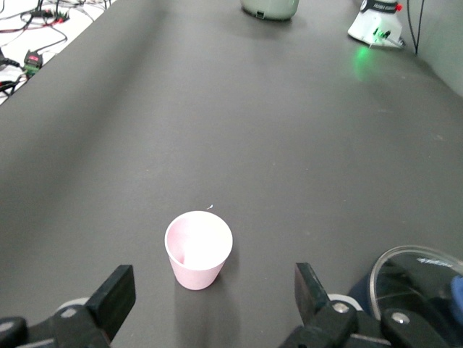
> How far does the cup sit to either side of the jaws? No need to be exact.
Left 4 cm.
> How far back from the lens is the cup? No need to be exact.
36 cm.
